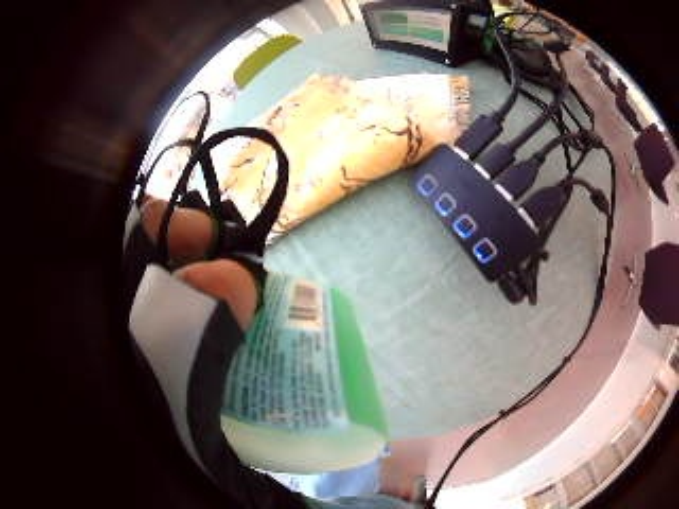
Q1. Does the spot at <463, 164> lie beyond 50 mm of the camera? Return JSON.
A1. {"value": true}

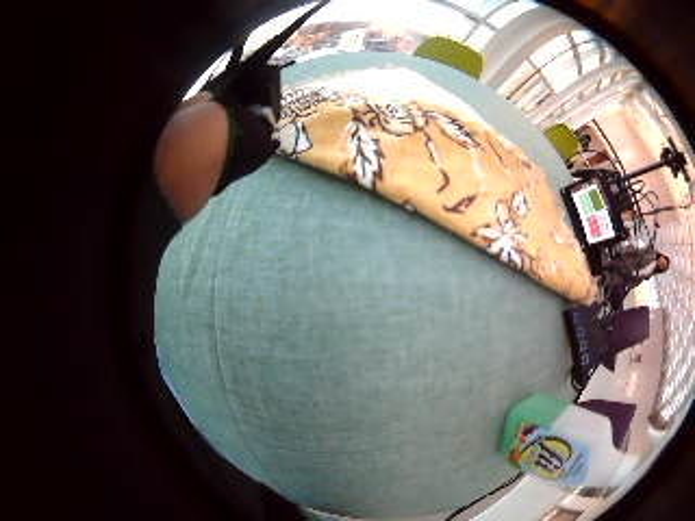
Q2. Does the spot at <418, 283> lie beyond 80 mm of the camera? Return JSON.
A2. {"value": true}

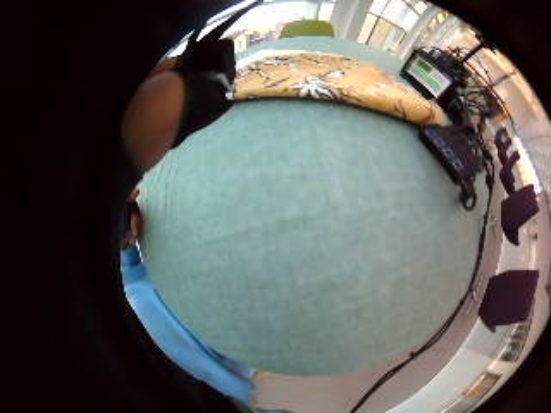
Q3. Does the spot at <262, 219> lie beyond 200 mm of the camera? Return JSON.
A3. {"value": false}

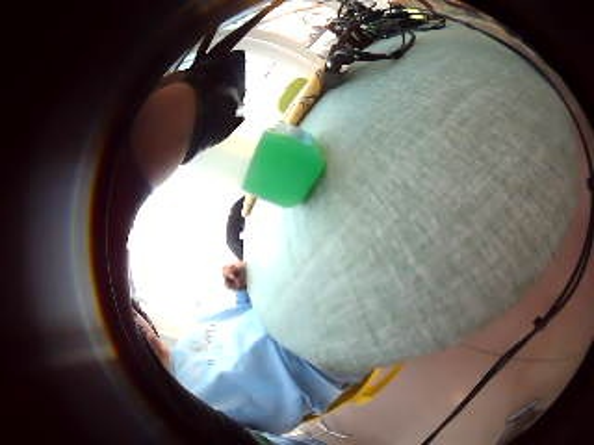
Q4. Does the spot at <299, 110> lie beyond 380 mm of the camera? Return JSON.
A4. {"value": false}

